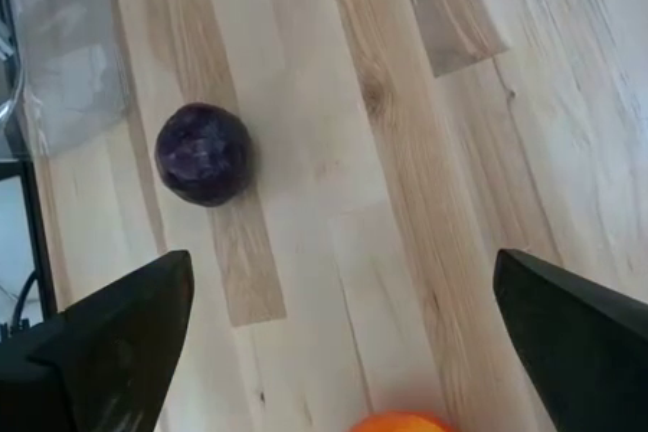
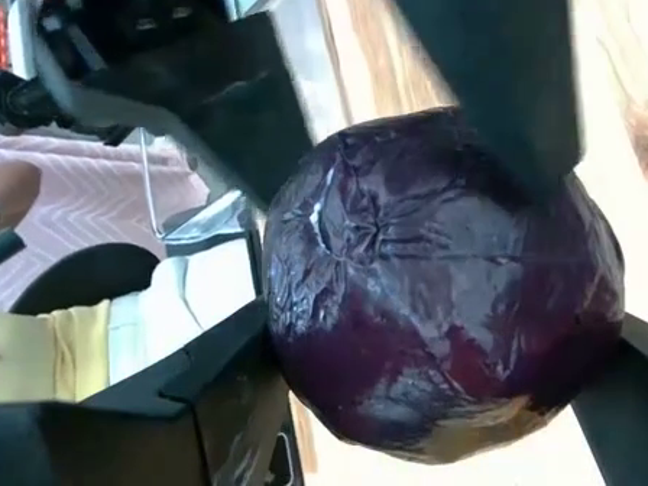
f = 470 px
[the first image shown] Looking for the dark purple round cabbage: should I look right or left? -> Left
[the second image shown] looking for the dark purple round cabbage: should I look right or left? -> Right
